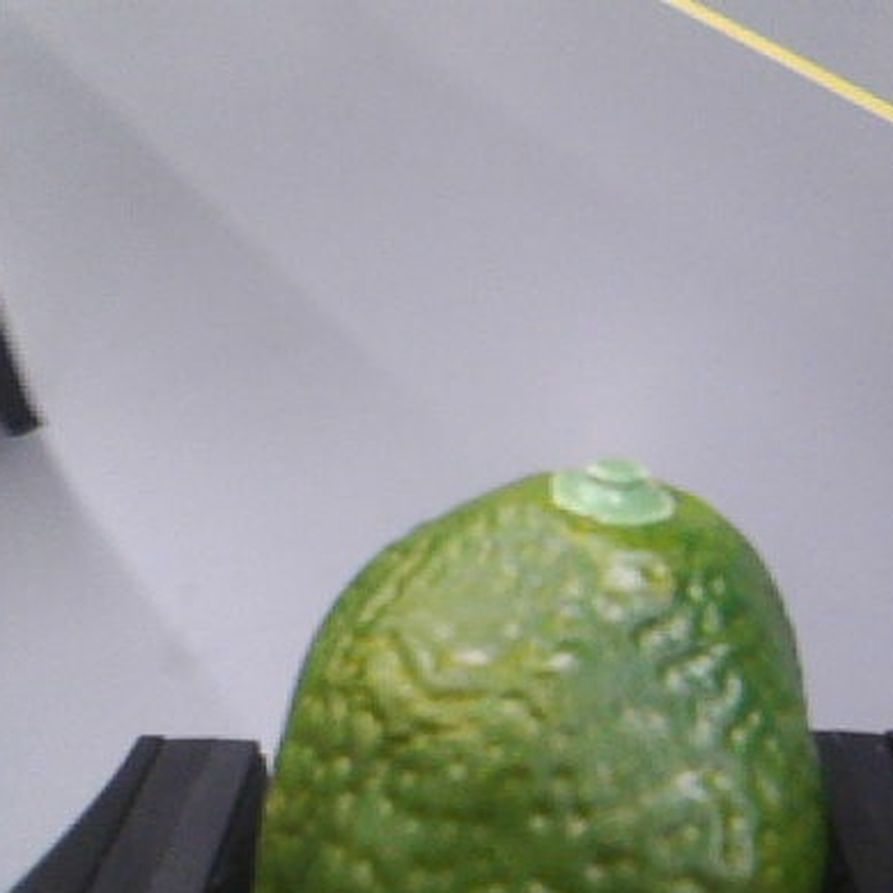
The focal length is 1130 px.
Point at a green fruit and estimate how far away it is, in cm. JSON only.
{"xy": [540, 855], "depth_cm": 10.0}
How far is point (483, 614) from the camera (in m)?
0.110
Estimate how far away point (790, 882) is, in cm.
10.7
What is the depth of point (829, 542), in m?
1.613
